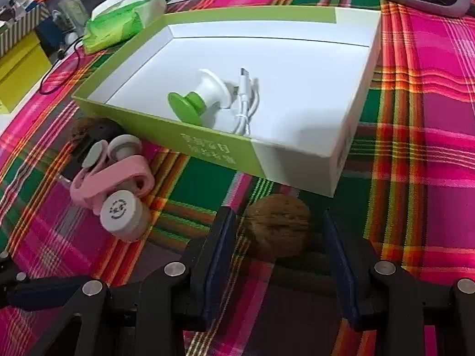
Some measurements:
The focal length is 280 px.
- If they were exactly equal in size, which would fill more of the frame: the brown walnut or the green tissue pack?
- the brown walnut
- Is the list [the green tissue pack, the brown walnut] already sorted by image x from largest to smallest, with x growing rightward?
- no
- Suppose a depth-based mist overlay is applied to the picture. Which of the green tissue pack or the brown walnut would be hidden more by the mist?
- the green tissue pack
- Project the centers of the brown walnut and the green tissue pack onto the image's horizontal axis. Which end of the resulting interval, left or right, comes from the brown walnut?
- right
